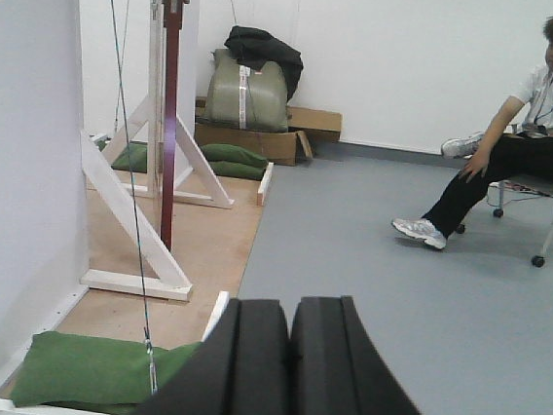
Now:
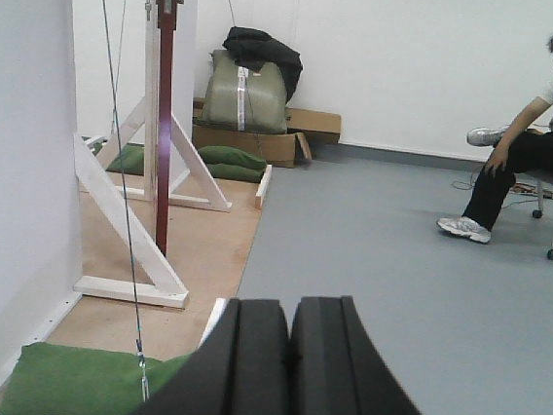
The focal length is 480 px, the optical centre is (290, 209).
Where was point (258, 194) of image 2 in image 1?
[260, 191]
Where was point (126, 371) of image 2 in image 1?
[133, 359]
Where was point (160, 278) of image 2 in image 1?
[164, 272]
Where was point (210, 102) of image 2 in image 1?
[212, 101]
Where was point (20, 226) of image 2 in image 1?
[31, 220]
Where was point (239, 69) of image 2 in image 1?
[241, 68]
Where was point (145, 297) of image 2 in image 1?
[150, 290]
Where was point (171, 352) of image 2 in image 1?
[177, 341]
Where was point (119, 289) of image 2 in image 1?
[125, 283]
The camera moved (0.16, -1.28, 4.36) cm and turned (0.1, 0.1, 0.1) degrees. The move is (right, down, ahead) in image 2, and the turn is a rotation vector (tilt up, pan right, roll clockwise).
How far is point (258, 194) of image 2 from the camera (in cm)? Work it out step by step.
In image 1: (260, 191)
Lens distortion: small
With the camera's turn undone = (260, 191) rotated by (-0.1, -0.1, -0.1) degrees = (259, 192)
Shift in y = 192 - 194 = -2 px, too small to triangulate
Depth by eye ≈ 272.6 cm
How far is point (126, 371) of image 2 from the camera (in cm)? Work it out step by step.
In image 1: (133, 359)
Lens distortion: small
With the camera's turn undone = (133, 359) rotated by (-0.1, -0.1, -0.1) degrees = (132, 360)
Shift in y = 360 - 371 = -11 px
Pixels from centre = 360 - 209 = 151 px
Depth = (focal length · move down - pixels from centre · move ahead) / shift = (480 · (-1.28) - 151 · 4.36) / (-11) = (-614.4 - 658.36) / (-11) = -1272.76 / (-11) = 115.7 cm
